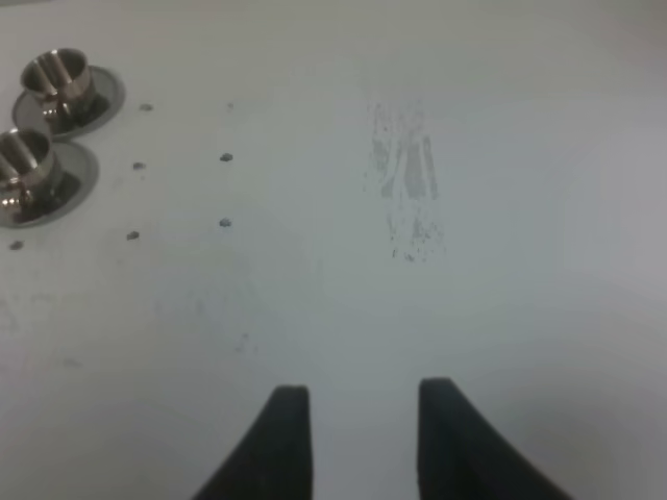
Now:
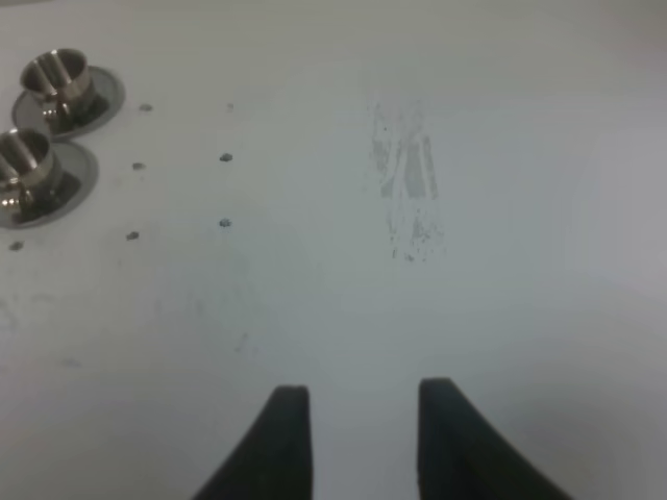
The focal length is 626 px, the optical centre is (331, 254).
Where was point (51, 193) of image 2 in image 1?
[51, 193]
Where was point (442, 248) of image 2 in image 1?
[442, 248]
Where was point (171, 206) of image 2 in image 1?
[171, 206]
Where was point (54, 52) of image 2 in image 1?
[55, 52]
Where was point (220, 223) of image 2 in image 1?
[220, 223]
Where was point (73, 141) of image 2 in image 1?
[73, 140]
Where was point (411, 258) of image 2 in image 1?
[410, 259]
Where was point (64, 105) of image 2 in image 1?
[64, 105]
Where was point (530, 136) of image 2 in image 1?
[531, 137]
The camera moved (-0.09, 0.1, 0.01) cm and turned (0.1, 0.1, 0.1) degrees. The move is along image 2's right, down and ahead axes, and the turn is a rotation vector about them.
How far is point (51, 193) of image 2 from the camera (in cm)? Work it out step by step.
Same point in image 1: (51, 193)
Lens distortion: small
Without the rotation = (51, 193) rotated by (-0.1, -0.1, -0.1) degrees = (50, 195)
Disparity in y = 195 - 193 = 2 px, too small to triangulate
Depth by eye: about 50.4 cm
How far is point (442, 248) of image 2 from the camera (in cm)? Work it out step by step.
Same point in image 1: (442, 248)
Lens distortion: small
Without the rotation = (442, 248) rotated by (-0.1, -0.1, -0.1) degrees = (441, 249)
Disparity in x = 441 - 442 = -1 px, too small to triangulate
Depth by eye: about 45.3 cm
